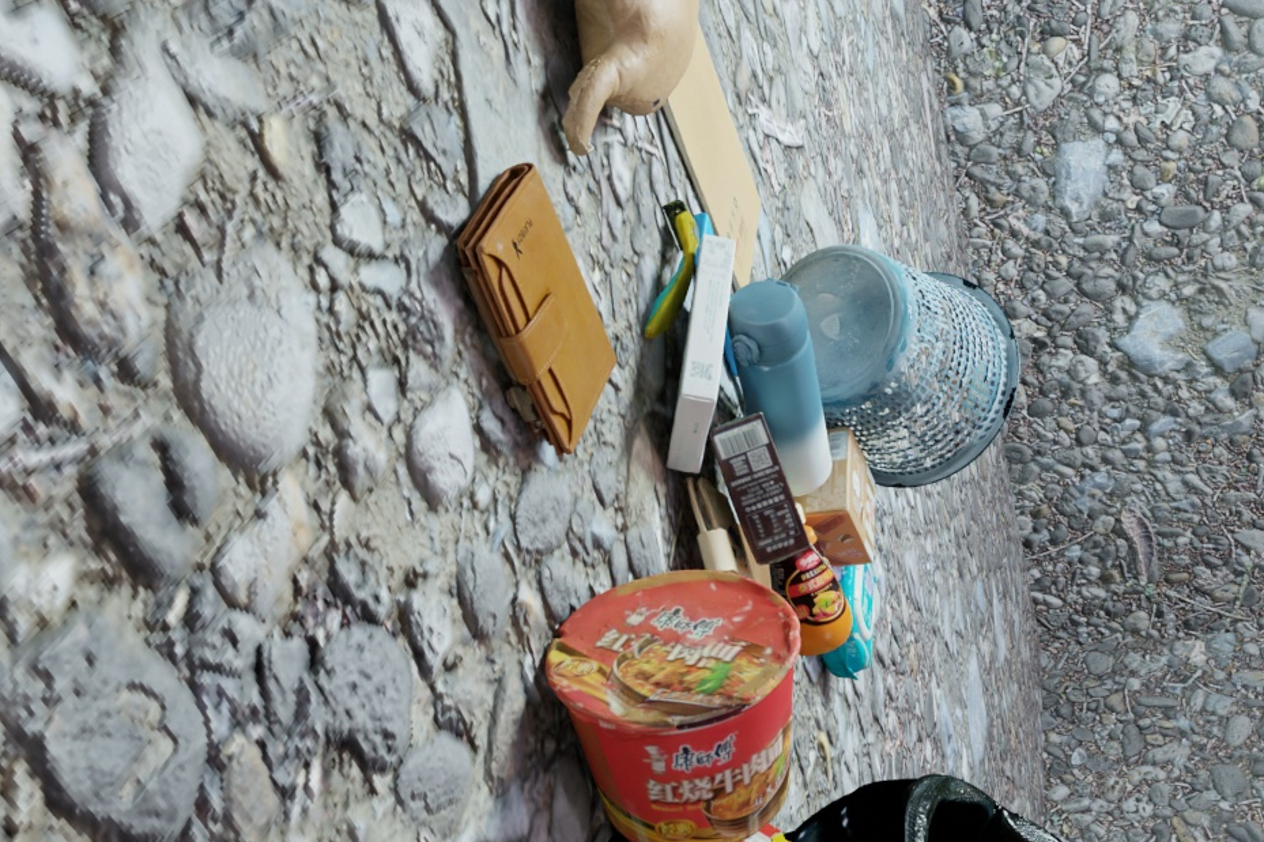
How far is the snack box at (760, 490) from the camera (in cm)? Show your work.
Opposite edges: (733, 420), (784, 561)
True span across the line of sight: about 11.2 cm
Apparent span = sqrt((784 - 733)^2 + (561 - 420)^2) = 150 px
Focal length: about 1250 px
Distance from the camera = focal length * true span / apparent span = 1250 * 11.2 / 150 = 93.3 cm
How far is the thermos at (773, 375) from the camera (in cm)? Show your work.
Opposite edges: (758, 281), (799, 496)
True span across the line of sight: about 17.8 cm
Apparent span = sqrt((799 - 758)^2 + (496 - 281)^2) = 219 px
Distance from the camera = focal length * true span / apparent span = 1250 * 17.8 / 219 = 101.6 cm
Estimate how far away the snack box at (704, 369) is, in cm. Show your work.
Opposite edges: (722, 236), (688, 474)
True span across the line of sight: about 17.2 cm
Apparent span = sqrt((722 - 688)^2 + (474 - 236)^2) = 240 px
Distance from the camera = focal length * true span / apparent span = 1250 * 17.2 / 240 = 89.6 cm
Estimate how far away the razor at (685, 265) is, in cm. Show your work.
Opposite edges: (678, 200), (655, 338)
True span across the line of sight: about 10.2 cm
Apparent span = sqrt((678 - 655)^2 + (338 - 200)^2) = 140 px
Distance from the camera = focal length * true span / apparent span = 1250 * 10.2 / 140 = 91.1 cm
